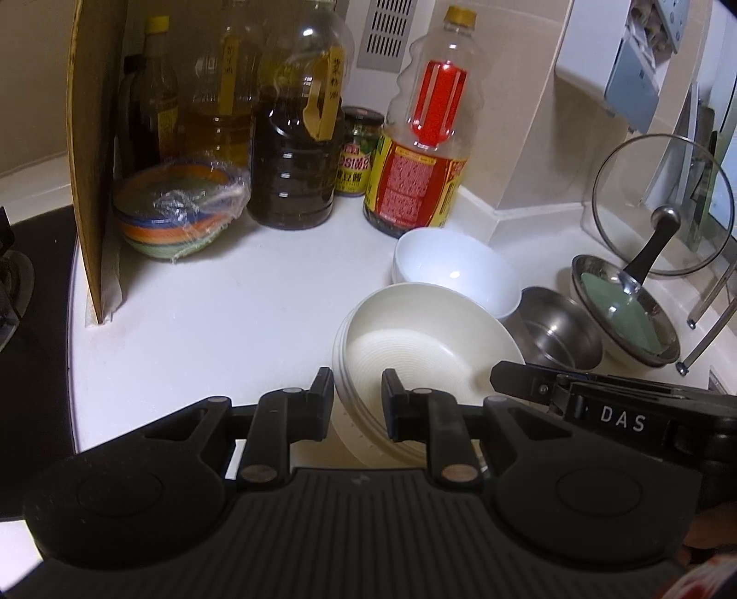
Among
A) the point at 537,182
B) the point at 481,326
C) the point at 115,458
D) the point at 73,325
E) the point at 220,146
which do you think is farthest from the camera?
the point at 537,182

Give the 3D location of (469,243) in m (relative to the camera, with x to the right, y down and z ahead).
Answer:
(0.116, -0.050, 0.346)

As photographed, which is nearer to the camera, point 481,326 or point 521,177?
point 481,326

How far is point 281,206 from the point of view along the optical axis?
1.246 feet

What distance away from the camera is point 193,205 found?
274 mm

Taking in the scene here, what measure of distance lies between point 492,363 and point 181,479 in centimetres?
19.5

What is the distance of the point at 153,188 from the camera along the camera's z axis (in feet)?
0.96

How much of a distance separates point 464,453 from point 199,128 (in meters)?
0.45

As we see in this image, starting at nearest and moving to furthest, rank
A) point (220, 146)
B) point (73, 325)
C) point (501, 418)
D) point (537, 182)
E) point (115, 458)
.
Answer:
point (115, 458) → point (501, 418) → point (73, 325) → point (220, 146) → point (537, 182)

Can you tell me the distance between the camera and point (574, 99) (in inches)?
13.78

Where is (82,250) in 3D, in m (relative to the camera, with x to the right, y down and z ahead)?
(-0.208, -0.031, 0.194)

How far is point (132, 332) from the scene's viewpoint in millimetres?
253

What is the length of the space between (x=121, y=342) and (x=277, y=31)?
13.56 inches

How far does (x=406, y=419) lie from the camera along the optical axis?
0.336 feet

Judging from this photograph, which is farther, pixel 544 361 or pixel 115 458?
pixel 544 361

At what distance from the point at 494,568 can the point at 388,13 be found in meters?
0.56

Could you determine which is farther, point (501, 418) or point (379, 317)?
point (379, 317)

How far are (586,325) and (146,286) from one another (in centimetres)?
46.1

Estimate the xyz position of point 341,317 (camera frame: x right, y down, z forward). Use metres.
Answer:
(-0.017, 0.024, 0.318)

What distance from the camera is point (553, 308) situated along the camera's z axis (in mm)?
337

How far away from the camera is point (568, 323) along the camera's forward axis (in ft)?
1.09

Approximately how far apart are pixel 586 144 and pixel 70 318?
2.474 feet

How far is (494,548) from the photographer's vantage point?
0.128 feet
